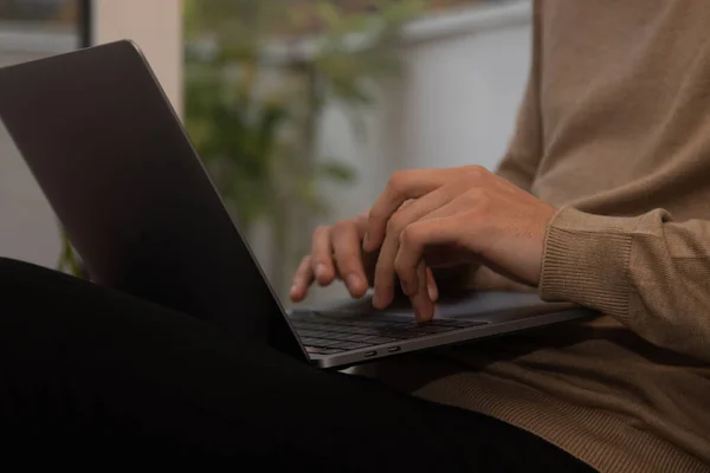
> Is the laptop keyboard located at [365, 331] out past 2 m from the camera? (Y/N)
N
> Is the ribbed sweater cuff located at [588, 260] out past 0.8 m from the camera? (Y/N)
Y
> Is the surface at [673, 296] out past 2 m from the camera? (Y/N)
N
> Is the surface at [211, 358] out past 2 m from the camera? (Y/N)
N
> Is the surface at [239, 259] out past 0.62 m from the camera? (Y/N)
Y
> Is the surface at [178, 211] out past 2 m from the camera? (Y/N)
N
